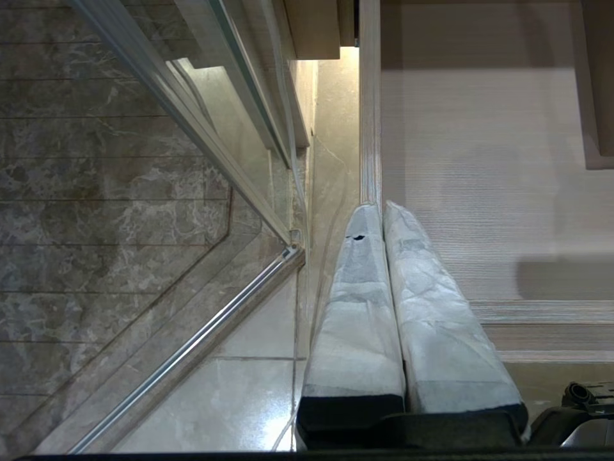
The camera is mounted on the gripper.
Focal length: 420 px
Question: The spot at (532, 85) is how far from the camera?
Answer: 45.1 cm

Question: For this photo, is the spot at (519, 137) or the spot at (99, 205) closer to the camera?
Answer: The spot at (519, 137)

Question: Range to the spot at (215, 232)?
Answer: 70.0 cm

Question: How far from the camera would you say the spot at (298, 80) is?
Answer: 54.0 cm

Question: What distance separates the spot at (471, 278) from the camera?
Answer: 41.5 cm

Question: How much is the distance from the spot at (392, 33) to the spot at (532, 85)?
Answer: 17.3 cm

